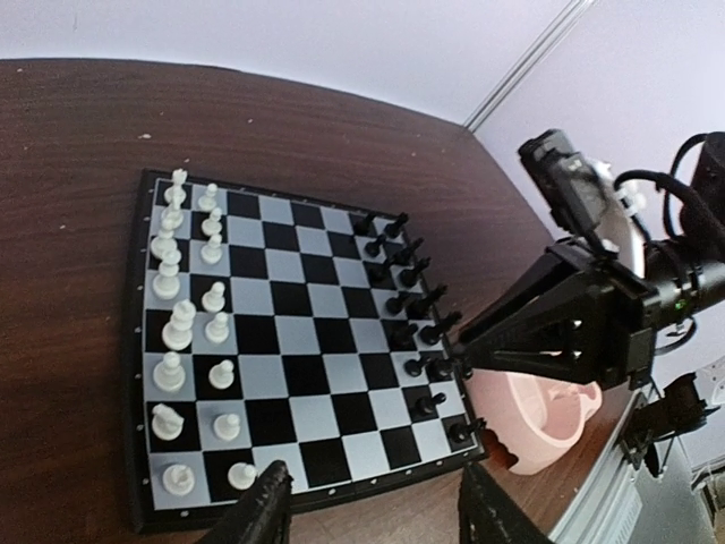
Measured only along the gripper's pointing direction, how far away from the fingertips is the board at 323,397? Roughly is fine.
Approximately 14 centimetres.
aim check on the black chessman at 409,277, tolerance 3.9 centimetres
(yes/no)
No.
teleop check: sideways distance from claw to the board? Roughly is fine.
Left by 4 centimetres.
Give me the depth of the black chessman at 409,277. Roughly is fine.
Approximately 37 centimetres.
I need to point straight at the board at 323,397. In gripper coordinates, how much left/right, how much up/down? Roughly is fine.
Left by 4 centimetres, then down by 9 centimetres.
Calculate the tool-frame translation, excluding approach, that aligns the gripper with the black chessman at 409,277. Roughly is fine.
Right by 3 centimetres, then down by 6 centimetres.
